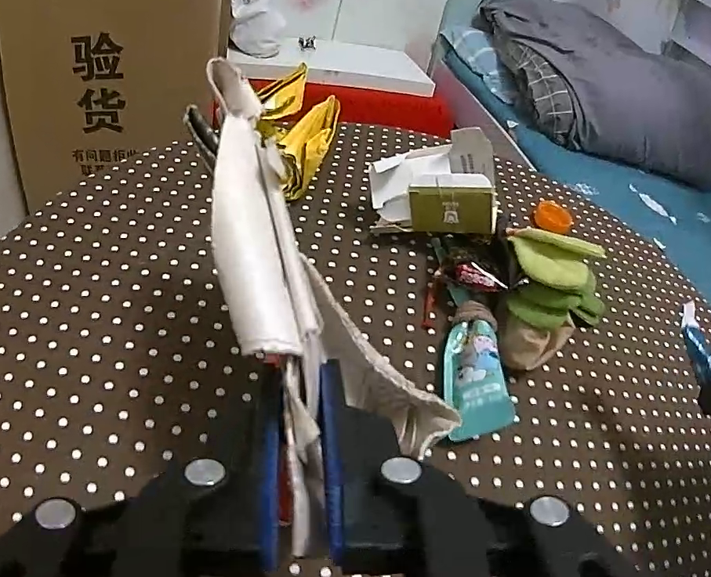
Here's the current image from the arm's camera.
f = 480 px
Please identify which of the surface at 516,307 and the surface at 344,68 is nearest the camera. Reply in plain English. Going with the surface at 516,307.
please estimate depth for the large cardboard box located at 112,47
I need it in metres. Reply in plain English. Maybe 0.731 m.
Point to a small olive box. 453,207
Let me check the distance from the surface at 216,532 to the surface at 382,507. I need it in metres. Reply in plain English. Close to 0.026 m.
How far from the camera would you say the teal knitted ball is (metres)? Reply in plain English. The camera can't see the teal knitted ball from here.
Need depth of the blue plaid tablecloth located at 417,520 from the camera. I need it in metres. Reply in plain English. No blue plaid tablecloth in view, so I can't say.
